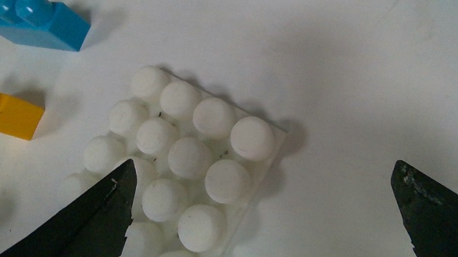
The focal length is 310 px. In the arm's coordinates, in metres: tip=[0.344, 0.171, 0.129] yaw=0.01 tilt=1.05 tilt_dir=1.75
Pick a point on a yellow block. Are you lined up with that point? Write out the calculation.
Yellow block: pixel (6, 114)
Where the gripper would land, going straight down: (292, 217)
Offset right in the picture ≈ -0.209 m
Offset up in the picture ≈ 0.073 m
Picture right, in the arm's axes = (cos(yaw), sin(yaw)) = (cos(0.01), sin(0.01)) = (1.000, 0.010)
Picture up, in the arm's axes = (-sin(yaw), cos(yaw)) = (-0.010, 1.000)
Move = offset right · picture right + offset up · picture up = -0.209 · (1.000, 0.010) + 0.073 · (-0.010, 1.000) = (-0.210, 0.071) m
Target = tip + move = (0.344, 0.171) + (-0.210, 0.071) = (0.134, 0.242) m
Distance to move = √((-0.210)² + 0.071²) = 0.222 m
Lined up (within 0.02 m)? 0.222 ≥ 0.02, so no
